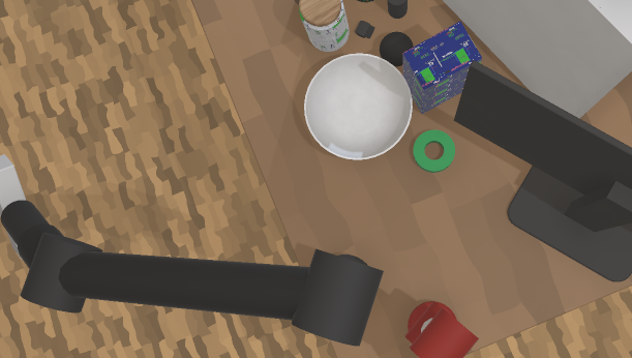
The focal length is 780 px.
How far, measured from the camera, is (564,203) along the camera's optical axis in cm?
123.9

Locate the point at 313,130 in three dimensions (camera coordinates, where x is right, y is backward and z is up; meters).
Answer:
(-0.003, -1.260, 0.078)

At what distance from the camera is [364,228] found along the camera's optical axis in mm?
1281

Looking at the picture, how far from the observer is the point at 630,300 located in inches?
82.34

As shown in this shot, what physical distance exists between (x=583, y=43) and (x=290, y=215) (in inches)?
21.93

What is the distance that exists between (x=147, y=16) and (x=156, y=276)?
1.679m

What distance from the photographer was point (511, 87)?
870 mm

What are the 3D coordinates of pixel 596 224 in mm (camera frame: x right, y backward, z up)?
(424, -1158, -68)

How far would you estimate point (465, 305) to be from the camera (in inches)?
49.06

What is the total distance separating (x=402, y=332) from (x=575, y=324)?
103.4 centimetres

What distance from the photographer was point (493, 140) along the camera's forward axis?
1.155m

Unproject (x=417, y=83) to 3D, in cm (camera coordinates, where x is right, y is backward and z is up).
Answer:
(15.1, -115.5, 14.2)

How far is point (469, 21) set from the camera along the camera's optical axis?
4.191 feet

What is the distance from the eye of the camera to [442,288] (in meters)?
1.254

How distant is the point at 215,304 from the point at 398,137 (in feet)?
1.788

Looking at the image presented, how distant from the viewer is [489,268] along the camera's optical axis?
4.098 ft
